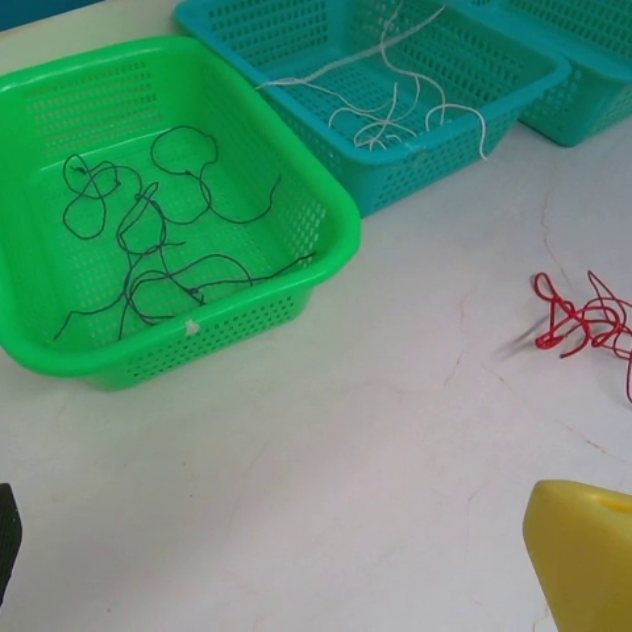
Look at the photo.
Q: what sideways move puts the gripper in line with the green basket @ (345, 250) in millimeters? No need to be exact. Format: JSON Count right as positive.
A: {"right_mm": 54}
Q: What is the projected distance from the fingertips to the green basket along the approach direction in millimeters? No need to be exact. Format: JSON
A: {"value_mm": 272}
